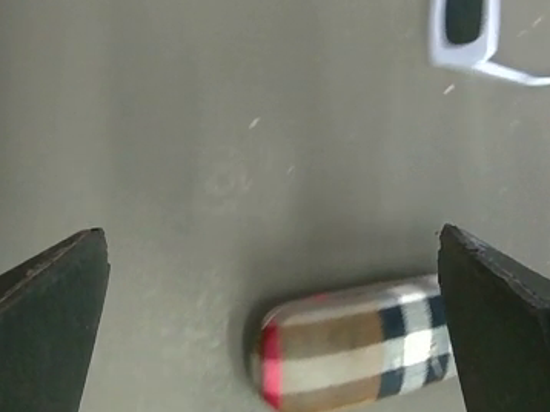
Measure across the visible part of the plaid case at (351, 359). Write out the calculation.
Actual size ≈ 6.2 cm
Edges: (338, 293), (360, 403)
Apparent size = √((360 - 338)² + (403 - 293)²) = 112 px
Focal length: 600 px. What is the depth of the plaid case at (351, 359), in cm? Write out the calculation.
Depth = focal length × actual size / apparent size = 600 × 6.2 / 112 = 33.2 cm
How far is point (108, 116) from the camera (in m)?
0.299
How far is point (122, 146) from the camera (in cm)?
30.3
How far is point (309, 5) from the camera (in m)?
0.348
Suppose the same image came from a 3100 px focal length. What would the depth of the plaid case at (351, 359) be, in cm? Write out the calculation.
Depth = focal length × actual size / apparent size = 3100 × 6.2 / 112 = 171.6 cm
